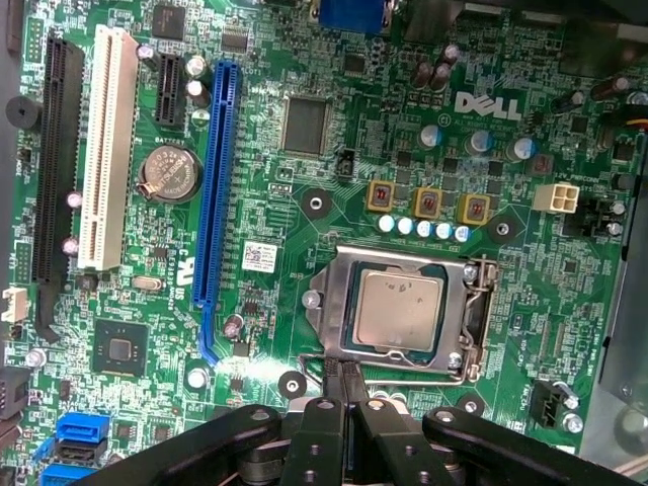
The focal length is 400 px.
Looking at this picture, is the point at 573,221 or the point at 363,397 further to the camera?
the point at 573,221

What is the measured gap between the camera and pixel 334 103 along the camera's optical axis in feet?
0.510

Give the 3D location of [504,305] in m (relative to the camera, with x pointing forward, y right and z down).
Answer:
(0.163, 0.075, 0.022)

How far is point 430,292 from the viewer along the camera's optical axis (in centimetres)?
15.6

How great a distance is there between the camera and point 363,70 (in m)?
0.154

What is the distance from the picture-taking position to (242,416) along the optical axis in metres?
0.104

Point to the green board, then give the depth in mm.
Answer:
[273,203], 159 mm

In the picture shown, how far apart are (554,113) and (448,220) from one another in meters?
0.059

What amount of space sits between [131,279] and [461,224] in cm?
13.5

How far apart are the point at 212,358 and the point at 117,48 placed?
0.115 metres

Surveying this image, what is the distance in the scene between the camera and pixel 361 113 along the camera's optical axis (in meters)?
0.156

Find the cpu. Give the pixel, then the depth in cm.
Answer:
(399,311), 15.7 cm

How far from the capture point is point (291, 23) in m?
0.153

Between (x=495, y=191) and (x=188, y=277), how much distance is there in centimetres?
12.7

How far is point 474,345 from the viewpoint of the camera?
0.535 ft

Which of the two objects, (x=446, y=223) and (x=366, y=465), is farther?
(x=446, y=223)

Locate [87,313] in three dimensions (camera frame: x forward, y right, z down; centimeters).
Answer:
(16.3, -9.6, 2.6)

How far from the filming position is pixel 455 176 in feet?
0.519
